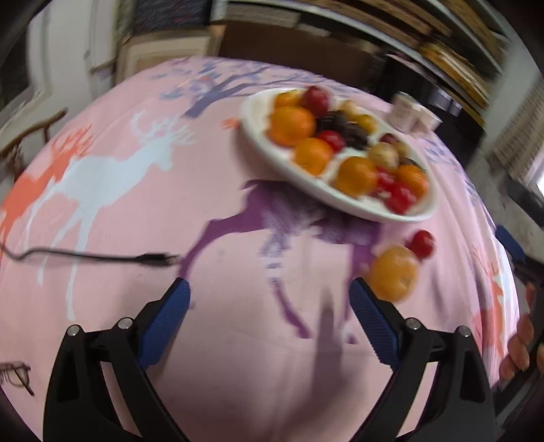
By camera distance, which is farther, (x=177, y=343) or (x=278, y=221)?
(x=278, y=221)

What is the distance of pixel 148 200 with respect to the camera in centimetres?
14.8

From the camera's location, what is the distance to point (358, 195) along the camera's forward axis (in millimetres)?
172

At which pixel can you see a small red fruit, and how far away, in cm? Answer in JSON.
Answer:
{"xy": [422, 242], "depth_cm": 15.9}

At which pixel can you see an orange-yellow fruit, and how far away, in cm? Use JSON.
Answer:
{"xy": [393, 274], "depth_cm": 12.5}

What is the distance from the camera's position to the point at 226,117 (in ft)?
0.795

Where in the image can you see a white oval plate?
(252, 112)

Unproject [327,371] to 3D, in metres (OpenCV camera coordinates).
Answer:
(0.037, 0.093, 0.104)

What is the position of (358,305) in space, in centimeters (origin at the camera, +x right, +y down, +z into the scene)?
(4.8, 4.4, 9.9)

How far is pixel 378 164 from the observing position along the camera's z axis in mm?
197

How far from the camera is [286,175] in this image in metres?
0.168

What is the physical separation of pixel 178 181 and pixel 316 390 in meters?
0.189

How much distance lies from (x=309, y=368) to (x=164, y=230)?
0.445ft

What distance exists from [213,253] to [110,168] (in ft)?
0.447

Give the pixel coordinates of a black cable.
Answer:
(102, 257)

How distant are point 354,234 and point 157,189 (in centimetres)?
17.4

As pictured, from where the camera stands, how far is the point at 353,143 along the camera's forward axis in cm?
24.4

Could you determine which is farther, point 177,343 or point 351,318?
point 351,318

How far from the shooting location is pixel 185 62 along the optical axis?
1.313 feet

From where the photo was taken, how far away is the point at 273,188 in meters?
0.184

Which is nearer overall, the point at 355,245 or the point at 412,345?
the point at 412,345
